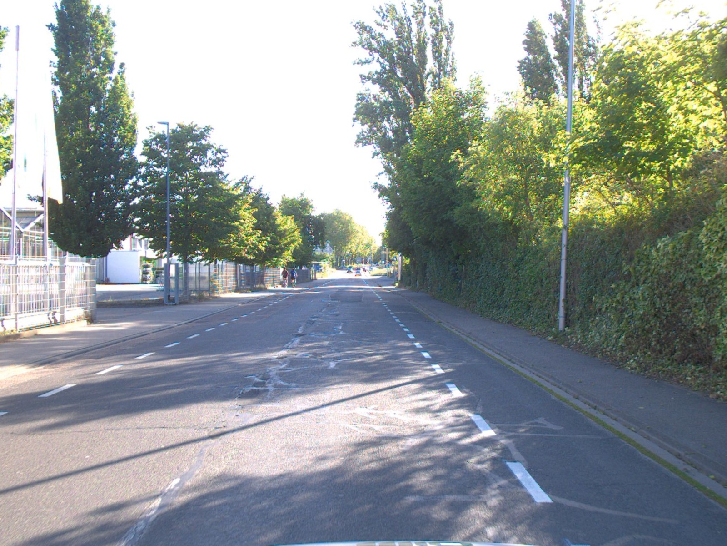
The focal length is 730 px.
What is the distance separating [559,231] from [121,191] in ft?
65.6

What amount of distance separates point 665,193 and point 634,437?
218 inches

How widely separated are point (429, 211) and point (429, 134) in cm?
313

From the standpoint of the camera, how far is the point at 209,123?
1375 inches

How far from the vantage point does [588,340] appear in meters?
14.1

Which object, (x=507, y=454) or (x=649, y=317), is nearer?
(x=507, y=454)

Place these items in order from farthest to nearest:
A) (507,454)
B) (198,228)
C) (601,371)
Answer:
(198,228) → (601,371) → (507,454)

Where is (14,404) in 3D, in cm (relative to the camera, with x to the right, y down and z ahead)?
(-399, 143, 846)

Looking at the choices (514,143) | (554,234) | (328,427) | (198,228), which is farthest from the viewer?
(198,228)

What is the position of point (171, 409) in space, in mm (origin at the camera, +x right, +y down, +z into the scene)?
(-2088, 1417, 8051)

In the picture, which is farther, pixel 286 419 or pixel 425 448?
pixel 286 419

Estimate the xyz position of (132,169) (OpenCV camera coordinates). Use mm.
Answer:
(-9849, -4239, 31508)

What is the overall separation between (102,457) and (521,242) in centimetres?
1876

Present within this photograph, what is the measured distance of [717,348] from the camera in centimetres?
910

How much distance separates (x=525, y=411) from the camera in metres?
8.10

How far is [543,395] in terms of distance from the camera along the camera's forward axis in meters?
9.26

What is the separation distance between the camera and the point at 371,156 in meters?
71.9

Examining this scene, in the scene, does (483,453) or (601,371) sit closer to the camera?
(483,453)

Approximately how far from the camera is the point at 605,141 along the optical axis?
36.9 ft

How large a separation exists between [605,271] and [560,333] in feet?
8.76

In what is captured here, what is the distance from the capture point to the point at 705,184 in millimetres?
9853

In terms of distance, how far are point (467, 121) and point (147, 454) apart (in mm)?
23844

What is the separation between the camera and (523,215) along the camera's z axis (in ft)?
67.0
